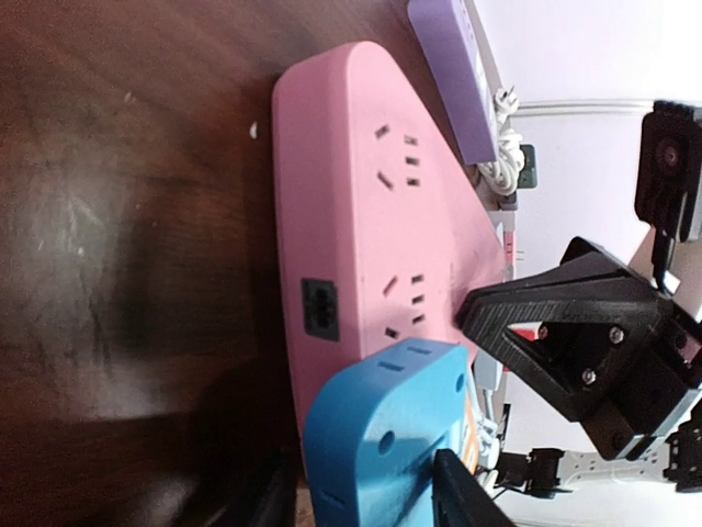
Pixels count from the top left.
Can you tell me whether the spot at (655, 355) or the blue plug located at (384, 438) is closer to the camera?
the blue plug located at (384, 438)

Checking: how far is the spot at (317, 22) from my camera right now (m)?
0.117 m

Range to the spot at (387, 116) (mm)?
94 mm

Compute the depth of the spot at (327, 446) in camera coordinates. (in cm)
6.9 cm

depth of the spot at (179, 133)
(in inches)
2.9 in

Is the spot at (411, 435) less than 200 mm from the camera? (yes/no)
yes

